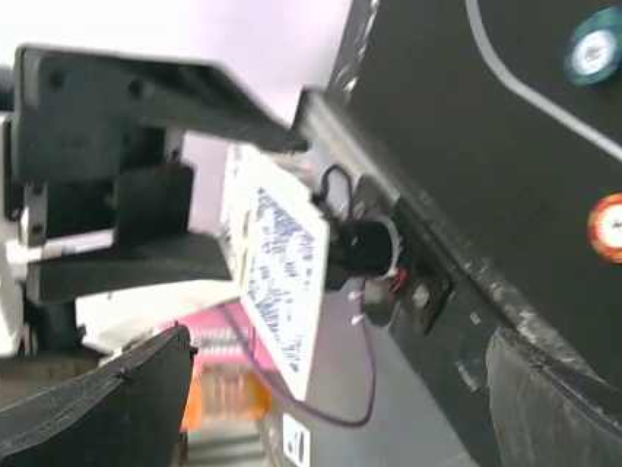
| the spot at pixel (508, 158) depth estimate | 45.1 centimetres |
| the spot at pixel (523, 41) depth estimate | 43.8 centimetres |
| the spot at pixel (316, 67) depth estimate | 79.6 centimetres |
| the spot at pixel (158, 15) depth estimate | 68.9 centimetres |
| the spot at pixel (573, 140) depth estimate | 39.2 centimetres |
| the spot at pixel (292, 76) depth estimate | 79.5 centimetres |
